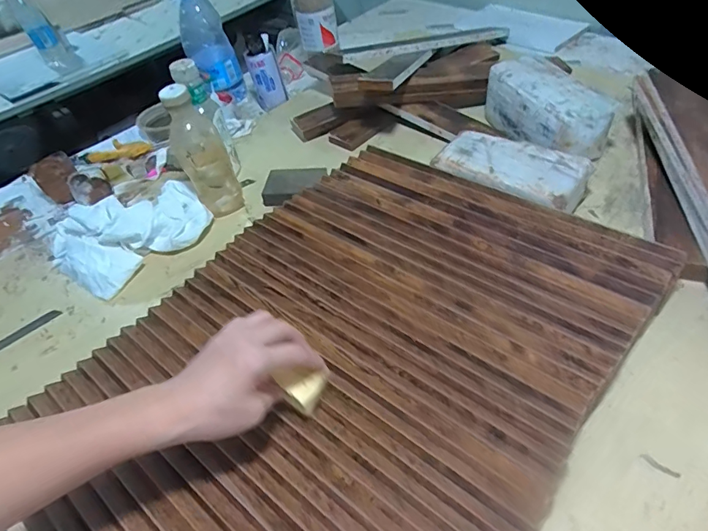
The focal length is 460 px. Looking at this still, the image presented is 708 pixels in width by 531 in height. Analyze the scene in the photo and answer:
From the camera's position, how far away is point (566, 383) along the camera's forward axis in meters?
0.43

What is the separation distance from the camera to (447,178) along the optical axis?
2.248ft

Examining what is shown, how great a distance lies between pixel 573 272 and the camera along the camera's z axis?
0.53 m

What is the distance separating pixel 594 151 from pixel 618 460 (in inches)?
19.29

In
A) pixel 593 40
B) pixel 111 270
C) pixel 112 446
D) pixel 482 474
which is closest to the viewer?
pixel 112 446

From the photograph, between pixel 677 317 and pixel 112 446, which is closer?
pixel 112 446

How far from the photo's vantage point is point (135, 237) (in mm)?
690

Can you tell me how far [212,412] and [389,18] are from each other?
1379 millimetres

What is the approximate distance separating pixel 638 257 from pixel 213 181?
58.8 cm

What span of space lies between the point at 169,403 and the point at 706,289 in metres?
0.60

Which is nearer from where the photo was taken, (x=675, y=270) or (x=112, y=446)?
(x=112, y=446)

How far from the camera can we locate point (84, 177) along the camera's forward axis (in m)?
0.82

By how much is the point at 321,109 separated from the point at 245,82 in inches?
11.16

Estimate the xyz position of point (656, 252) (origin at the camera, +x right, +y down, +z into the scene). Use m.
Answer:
(0.352, -0.015, 0.537)

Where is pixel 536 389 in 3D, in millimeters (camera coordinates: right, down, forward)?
(173, 118, 437)

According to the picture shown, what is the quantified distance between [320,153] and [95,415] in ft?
2.06

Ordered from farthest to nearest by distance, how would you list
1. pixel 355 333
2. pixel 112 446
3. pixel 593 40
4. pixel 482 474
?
pixel 593 40, pixel 355 333, pixel 482 474, pixel 112 446

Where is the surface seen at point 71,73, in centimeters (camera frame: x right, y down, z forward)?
(-74.2, -50.4, 121.0)

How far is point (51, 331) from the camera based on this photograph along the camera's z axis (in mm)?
629

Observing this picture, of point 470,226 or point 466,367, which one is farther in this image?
point 470,226

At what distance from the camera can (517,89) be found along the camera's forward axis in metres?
0.74

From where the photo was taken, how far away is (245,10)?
148.8 cm

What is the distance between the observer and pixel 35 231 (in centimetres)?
80.6
